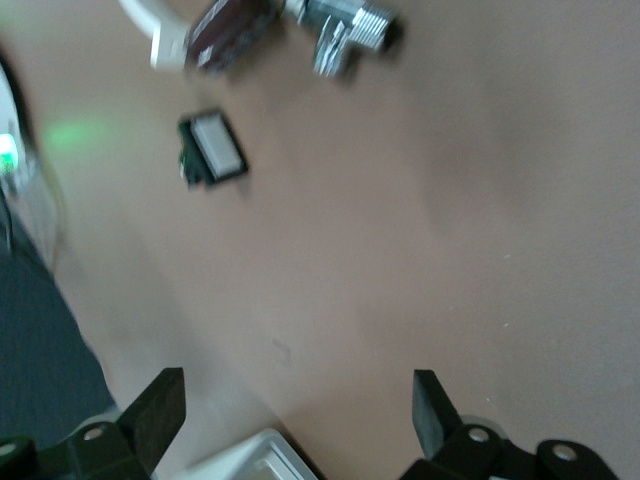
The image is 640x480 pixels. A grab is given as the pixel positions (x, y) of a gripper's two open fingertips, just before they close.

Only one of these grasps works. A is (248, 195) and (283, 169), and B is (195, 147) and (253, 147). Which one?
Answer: B

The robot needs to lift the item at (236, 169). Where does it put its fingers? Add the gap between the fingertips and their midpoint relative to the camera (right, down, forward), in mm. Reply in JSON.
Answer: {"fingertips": [[194, 89], [244, 204]], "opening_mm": 89, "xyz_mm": [-76, -71, 285]}

